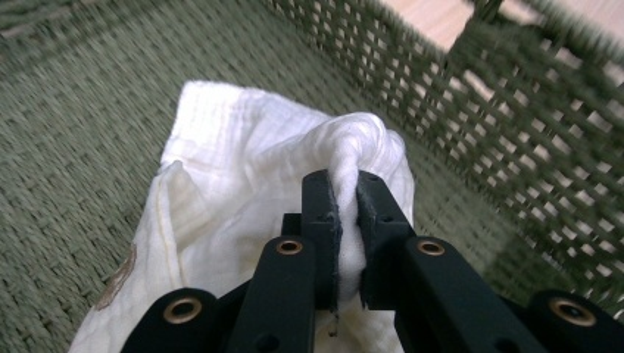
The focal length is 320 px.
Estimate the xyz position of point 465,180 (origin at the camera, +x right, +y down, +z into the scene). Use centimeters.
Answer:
(10.1, 0.2, 21.0)

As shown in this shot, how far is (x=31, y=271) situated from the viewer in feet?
0.569

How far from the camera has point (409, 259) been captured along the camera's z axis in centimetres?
6.9

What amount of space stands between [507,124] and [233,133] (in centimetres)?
15.0

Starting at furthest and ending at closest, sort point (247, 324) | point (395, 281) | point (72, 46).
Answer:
1. point (72, 46)
2. point (395, 281)
3. point (247, 324)

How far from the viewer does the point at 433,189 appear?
208 millimetres

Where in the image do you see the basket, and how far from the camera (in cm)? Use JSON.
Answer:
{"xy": [515, 147], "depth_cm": 16.5}

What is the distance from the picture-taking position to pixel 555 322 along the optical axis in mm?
53

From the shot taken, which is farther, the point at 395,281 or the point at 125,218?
the point at 125,218

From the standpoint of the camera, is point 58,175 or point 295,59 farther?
point 295,59

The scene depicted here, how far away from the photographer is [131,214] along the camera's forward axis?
7.44 inches

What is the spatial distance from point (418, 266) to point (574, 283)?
19.1 centimetres

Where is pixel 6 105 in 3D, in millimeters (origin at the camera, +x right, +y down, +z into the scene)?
(-200, -47, 208)

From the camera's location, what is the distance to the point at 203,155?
187 millimetres

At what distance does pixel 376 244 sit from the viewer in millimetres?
79

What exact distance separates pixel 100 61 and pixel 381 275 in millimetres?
247

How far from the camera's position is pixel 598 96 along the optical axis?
0.121m

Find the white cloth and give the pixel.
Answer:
[243, 191]

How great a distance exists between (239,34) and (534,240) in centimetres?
24.9
